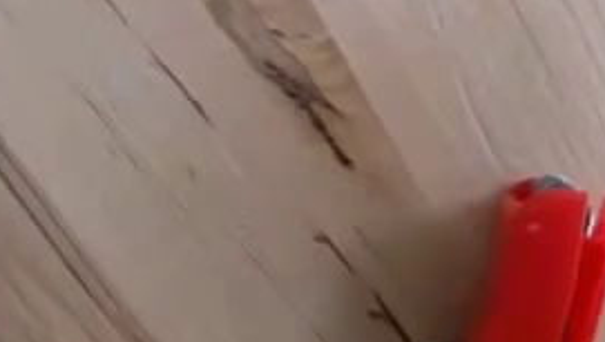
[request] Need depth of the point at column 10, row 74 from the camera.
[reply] Close to 12.0 centimeters.
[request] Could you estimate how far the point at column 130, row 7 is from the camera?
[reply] 11.6 centimeters from the camera.
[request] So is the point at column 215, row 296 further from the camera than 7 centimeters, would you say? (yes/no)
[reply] Yes
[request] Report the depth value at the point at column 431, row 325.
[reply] Approximately 11.4 centimeters.
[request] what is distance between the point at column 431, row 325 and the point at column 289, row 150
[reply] About 3.5 centimeters apart.
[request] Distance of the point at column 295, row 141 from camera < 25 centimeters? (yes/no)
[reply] Yes
